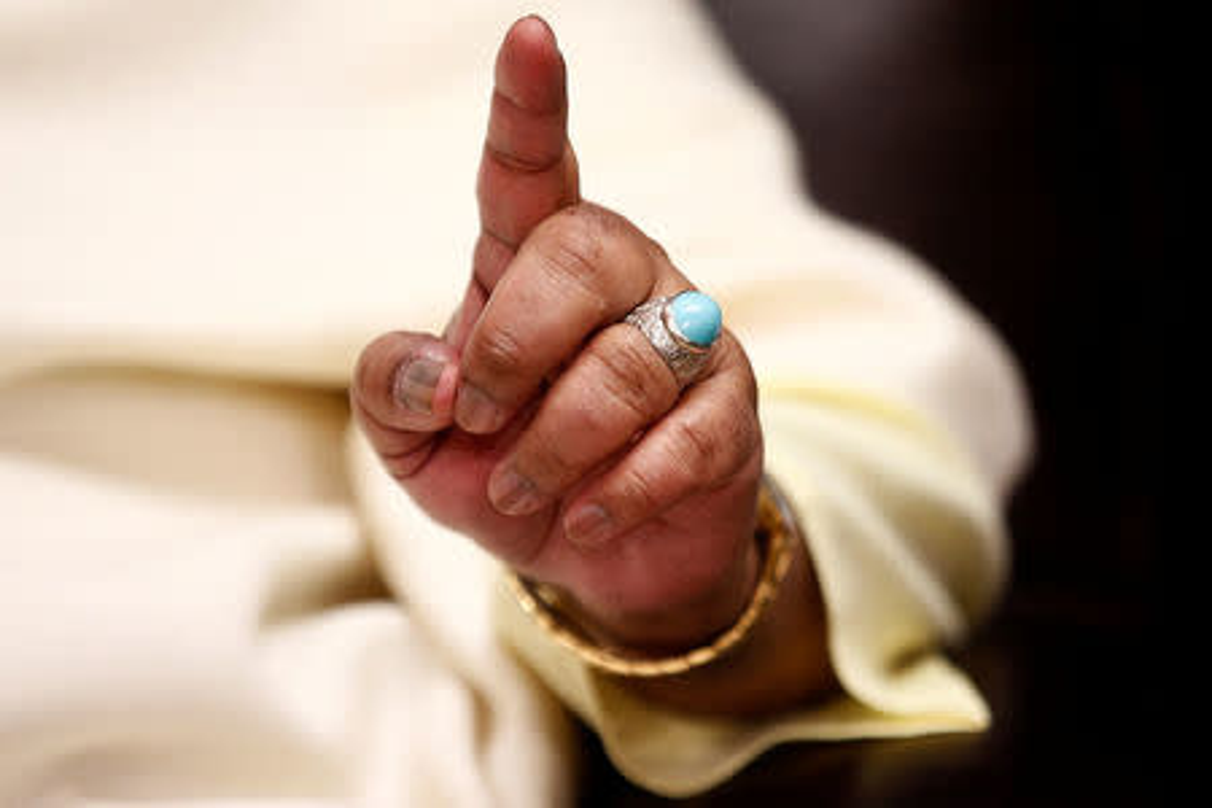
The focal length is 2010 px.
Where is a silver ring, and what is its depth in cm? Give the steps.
Pixel: (680, 329)
Edges: (655, 297), (704, 364)
Apparent size = sqrt((704 - 655)**2 + (364 - 297)**2) = 83 px
Physical size ~ 1.8 cm
Distance = focal length * physical size / apparent size = 2010 * 1.8 / 83 = 43.6 cm
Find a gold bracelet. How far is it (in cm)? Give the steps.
Pixel: (696, 658)
Edges: (561, 645), (801, 540)
Apparent size = sqrt((801 - 561)**2 + (645 - 540)**2) = 262 px
Physical size ~ 7.3 cm
Distance = focal length * physical size / apparent size = 2010 * 7.3 / 262 = 56.0 cm
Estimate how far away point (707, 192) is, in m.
0.64
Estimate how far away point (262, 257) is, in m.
0.59
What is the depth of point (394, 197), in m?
0.58
